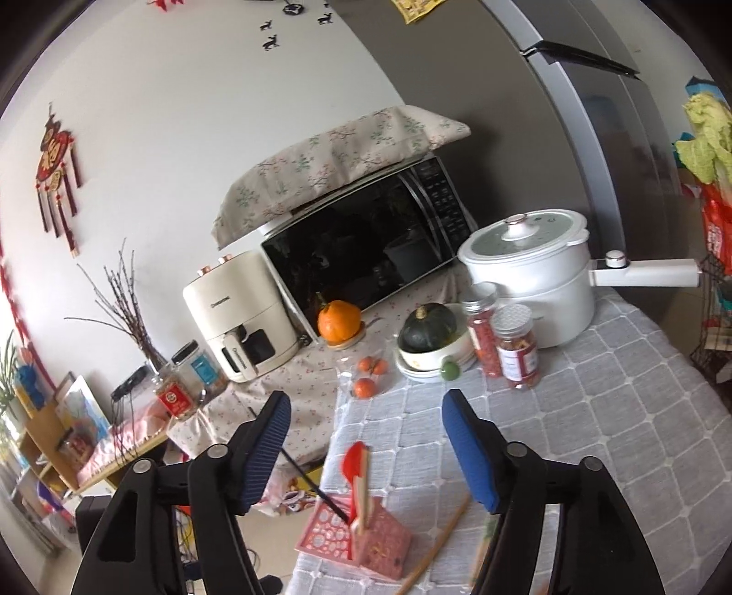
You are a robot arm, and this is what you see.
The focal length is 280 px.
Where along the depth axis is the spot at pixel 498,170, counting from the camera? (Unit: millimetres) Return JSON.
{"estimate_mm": 617}

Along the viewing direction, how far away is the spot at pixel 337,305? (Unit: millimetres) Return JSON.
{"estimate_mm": 493}

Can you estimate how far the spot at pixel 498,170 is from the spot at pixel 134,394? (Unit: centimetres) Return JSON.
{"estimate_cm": 144.0}

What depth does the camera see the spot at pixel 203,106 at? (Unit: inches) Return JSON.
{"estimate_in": 24.9}

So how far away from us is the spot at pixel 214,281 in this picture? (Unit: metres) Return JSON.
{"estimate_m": 0.575}

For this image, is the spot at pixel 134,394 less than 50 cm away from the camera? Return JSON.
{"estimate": false}

